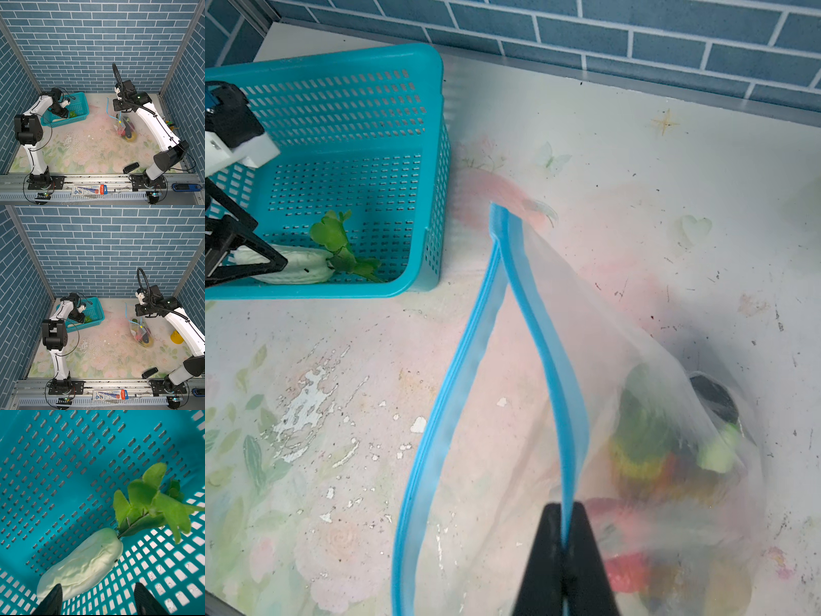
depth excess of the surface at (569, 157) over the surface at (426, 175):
0.08 meters.
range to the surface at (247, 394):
0.49 meters.
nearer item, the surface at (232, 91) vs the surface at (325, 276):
The surface at (232, 91).
